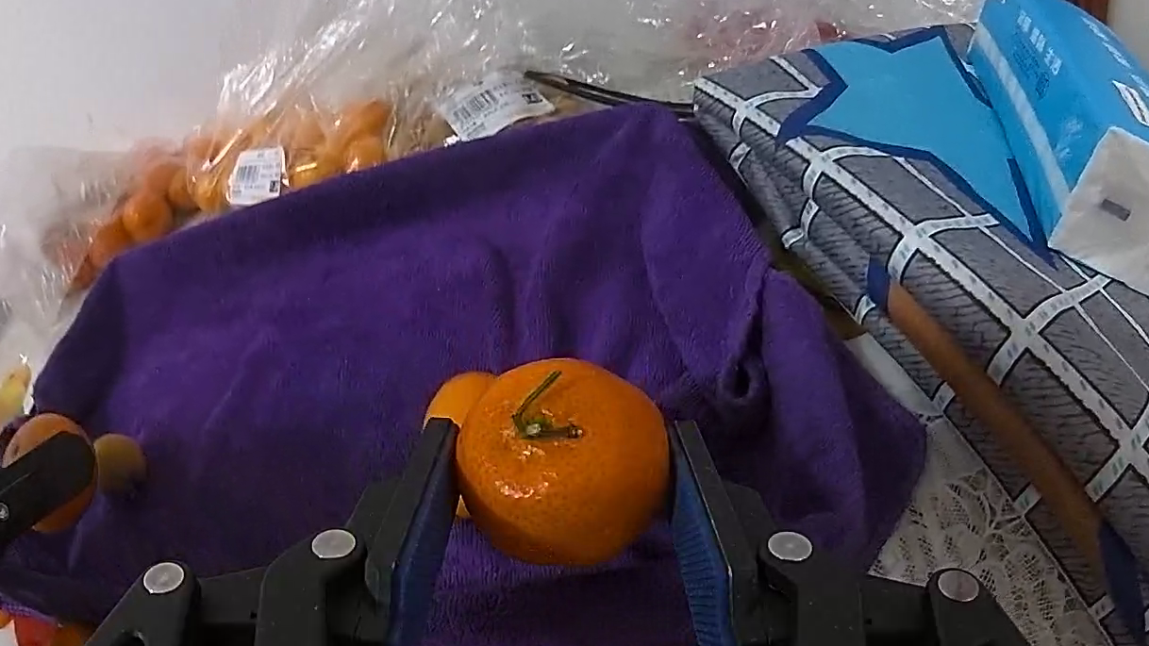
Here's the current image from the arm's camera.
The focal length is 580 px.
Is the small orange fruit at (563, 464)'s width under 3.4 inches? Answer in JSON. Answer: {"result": true}
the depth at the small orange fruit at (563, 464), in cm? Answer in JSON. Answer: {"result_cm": 9.4}
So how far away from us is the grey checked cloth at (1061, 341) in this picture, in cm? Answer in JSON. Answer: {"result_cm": 10.7}
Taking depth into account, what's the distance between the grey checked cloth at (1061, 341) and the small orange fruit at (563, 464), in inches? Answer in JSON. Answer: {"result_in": 5.0}
